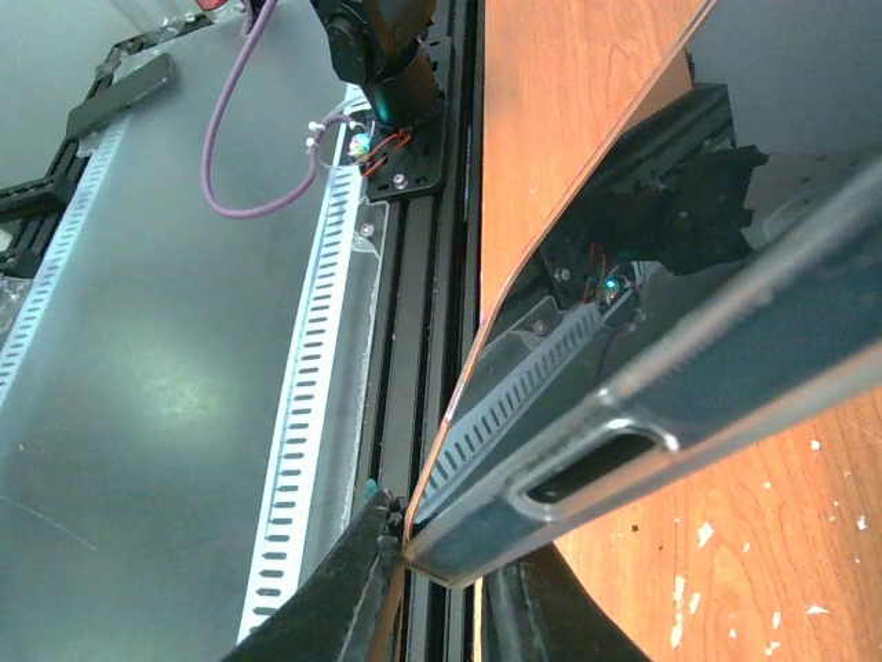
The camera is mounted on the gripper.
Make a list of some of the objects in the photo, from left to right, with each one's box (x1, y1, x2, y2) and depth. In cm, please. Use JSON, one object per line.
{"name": "white perforated metal strip", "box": [0, 116, 128, 410], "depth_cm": 57.4}
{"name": "white perforated metal strip", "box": [238, 166, 362, 640], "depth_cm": 36.3}

